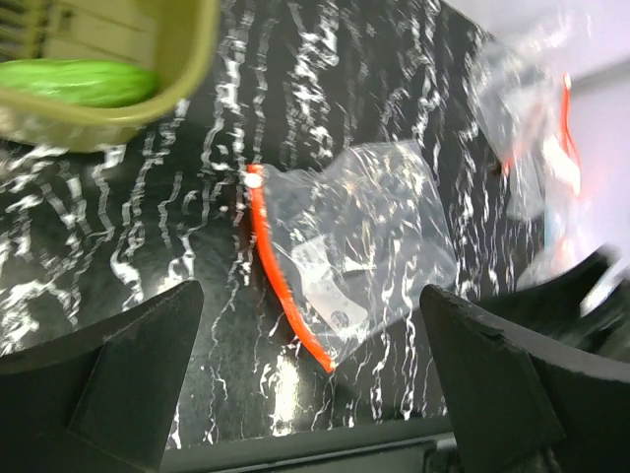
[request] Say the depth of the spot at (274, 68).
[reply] approx. 48.1 cm
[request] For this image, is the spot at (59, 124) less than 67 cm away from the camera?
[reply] yes
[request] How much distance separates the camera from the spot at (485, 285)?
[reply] approx. 68.7 cm
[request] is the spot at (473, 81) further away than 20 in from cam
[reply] yes
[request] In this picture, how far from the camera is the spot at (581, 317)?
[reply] approx. 25.1 cm
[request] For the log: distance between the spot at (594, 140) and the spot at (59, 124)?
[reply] approx. 96.7 cm
